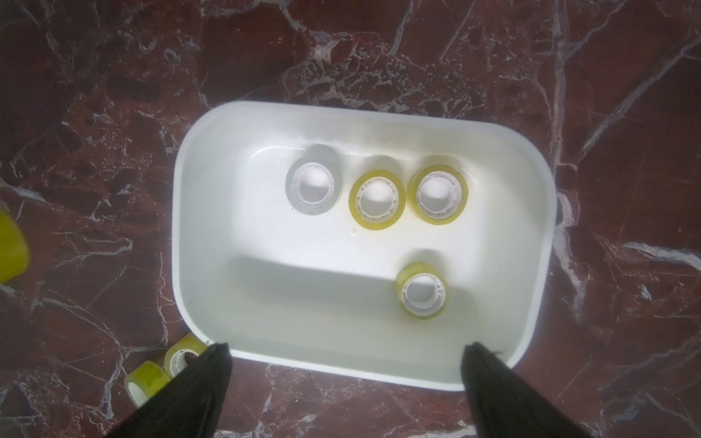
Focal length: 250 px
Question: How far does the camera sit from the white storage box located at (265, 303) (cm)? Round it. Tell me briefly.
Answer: Maybe 23 cm.

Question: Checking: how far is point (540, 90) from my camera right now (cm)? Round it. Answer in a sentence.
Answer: It's roughly 20 cm from the lens.

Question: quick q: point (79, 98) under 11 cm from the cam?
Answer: no

